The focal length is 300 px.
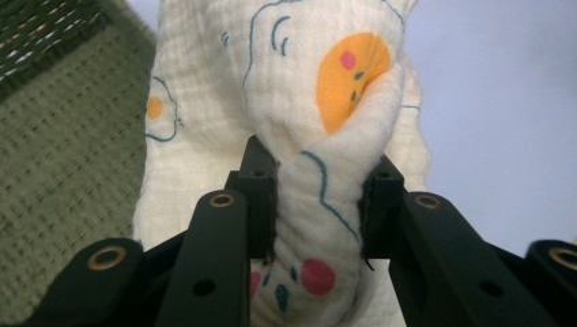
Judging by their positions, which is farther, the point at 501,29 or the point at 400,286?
the point at 501,29

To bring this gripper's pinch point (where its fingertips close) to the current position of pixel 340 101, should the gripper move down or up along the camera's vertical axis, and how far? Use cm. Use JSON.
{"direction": "up", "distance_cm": 2.1}

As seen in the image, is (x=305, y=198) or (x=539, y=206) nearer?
(x=305, y=198)

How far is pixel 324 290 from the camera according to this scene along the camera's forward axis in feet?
0.283

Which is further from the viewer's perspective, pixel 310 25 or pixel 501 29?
pixel 501 29

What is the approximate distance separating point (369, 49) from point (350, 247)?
0.061 m

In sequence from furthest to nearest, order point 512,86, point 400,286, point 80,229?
1. point 512,86
2. point 80,229
3. point 400,286

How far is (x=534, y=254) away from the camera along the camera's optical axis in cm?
6.1

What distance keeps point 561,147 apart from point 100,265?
0.396 m

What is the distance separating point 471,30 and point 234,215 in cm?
35.8

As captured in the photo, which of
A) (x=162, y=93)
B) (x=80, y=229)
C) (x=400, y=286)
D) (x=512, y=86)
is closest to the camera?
(x=400, y=286)

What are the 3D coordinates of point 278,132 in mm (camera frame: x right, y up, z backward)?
(-3, 10, -94)

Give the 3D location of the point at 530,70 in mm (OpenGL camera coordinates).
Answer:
(256, 99, -310)

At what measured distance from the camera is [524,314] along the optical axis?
0.047 m

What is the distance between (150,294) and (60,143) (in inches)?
11.14

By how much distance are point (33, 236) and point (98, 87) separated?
0.145m

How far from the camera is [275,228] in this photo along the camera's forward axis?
0.090m

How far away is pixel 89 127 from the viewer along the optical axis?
27.5cm

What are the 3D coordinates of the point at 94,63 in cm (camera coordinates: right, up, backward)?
(-19.0, 9.8, -28.7)

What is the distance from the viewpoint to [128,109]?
28.0 centimetres

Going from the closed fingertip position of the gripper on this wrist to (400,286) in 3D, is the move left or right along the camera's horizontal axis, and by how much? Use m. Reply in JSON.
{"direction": "right", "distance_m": 0.020}

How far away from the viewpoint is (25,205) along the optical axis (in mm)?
261

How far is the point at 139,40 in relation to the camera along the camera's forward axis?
0.279 metres

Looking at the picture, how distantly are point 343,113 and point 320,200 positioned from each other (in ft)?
0.094

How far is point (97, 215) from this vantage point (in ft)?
0.860

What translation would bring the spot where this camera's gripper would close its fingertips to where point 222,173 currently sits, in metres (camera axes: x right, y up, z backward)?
(-0.039, -0.002, -0.019)

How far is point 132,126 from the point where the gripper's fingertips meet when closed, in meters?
0.231
